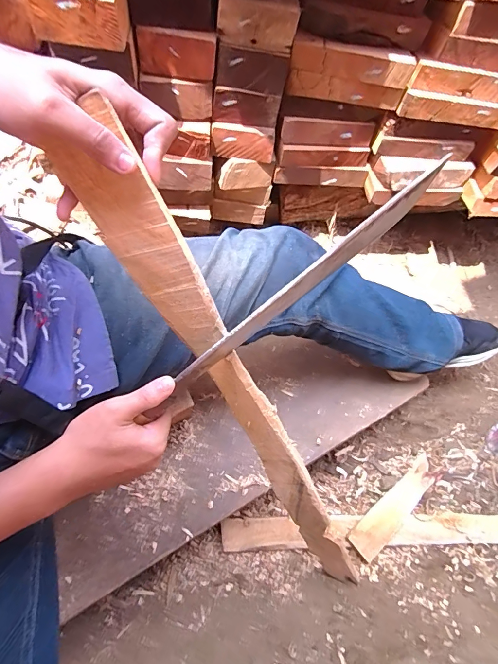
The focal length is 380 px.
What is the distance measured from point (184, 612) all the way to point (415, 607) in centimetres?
43.6

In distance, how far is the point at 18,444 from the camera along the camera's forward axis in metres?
0.360

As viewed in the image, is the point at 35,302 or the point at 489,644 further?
the point at 489,644

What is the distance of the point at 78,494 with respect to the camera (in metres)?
0.318

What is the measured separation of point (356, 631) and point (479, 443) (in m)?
0.488

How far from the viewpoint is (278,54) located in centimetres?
61.6

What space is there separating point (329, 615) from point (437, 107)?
940 mm

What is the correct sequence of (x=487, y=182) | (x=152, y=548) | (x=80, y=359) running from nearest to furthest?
(x=80, y=359) → (x=152, y=548) → (x=487, y=182)

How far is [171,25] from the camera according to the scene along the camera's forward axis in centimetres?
57.5

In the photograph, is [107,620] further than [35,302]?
Yes

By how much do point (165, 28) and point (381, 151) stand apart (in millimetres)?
446

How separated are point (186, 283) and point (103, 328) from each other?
0.538ft

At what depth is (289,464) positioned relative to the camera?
48.5cm

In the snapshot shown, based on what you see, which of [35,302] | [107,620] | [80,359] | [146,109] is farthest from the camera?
[107,620]

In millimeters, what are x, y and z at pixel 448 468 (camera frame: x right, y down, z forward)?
(457, 313, 863)

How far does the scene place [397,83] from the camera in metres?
0.640

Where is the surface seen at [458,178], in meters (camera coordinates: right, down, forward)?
(0.431, -0.316, 0.776)

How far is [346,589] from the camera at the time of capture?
28.86 inches

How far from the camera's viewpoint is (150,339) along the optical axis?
1.495ft

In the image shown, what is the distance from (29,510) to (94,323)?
19.6 centimetres

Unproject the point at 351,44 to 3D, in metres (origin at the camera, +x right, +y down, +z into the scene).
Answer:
(0.166, -0.464, 0.608)

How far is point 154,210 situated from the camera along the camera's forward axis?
273 mm

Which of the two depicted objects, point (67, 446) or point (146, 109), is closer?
point (146, 109)
